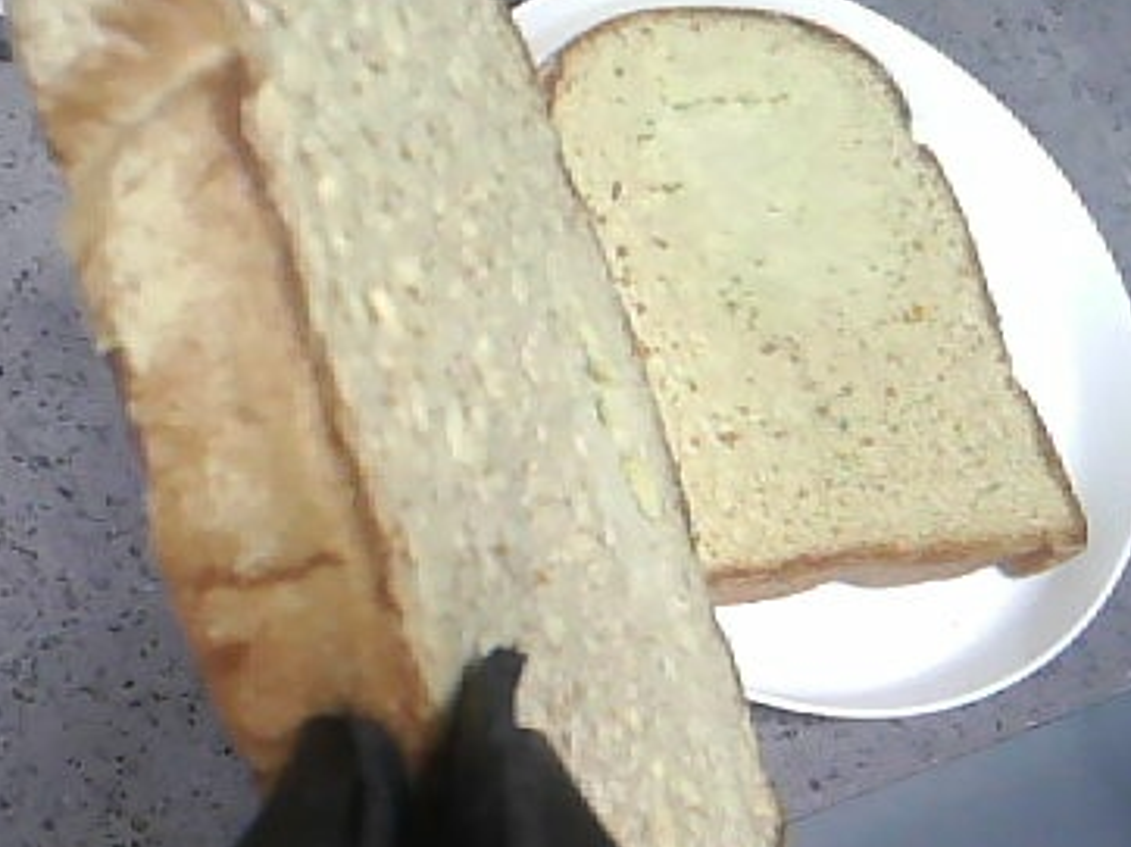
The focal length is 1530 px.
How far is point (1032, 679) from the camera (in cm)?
34.3
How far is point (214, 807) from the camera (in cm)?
27.9
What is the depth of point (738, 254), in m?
0.328
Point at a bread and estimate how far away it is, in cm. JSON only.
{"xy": [857, 439], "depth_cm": 32.2}
